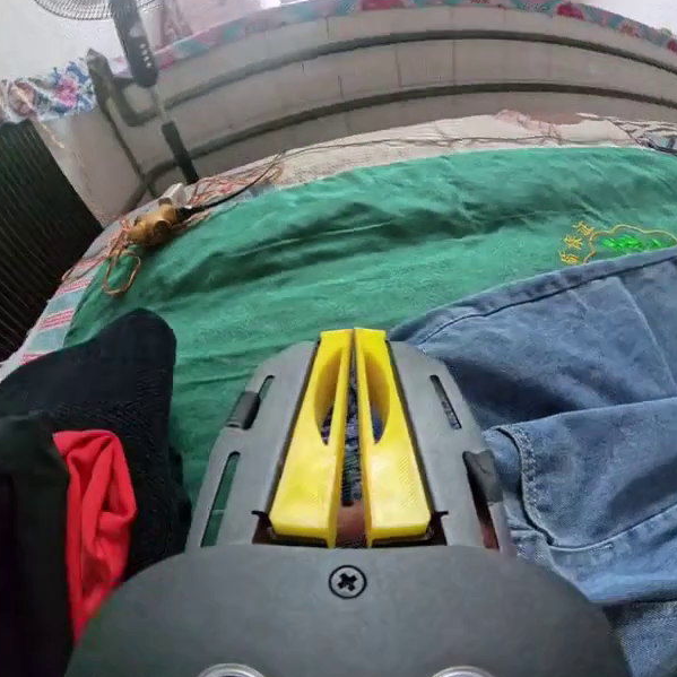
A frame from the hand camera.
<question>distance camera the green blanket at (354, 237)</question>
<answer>41.3 centimeters</answer>
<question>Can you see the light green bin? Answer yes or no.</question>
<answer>no</answer>
